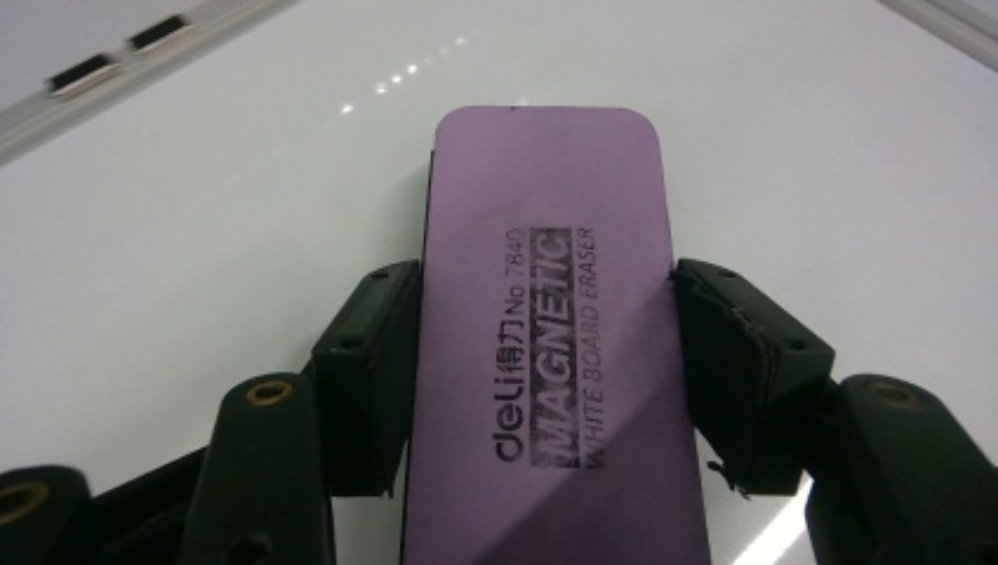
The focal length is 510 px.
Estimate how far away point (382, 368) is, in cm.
7.0
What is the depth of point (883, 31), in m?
0.16
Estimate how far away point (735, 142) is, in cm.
14.5
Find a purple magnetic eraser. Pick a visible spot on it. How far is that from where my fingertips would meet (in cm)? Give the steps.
Where the fingertips would meet: at (545, 312), depth ≈ 11.2 cm
Purple magnetic eraser: at (556, 476), depth ≈ 7.6 cm
Forward = object depth - fingertip depth = 7.6 - 11.2 = -3.6 cm
Right of the fingertips ≈ -0.2 cm
Down from the fingertips ≈ 2.2 cm
Straight-line distance = √(forward² + right² + down²) = √((-3.6)² + (-0.2)² + 2.2²) = 4.2 cm
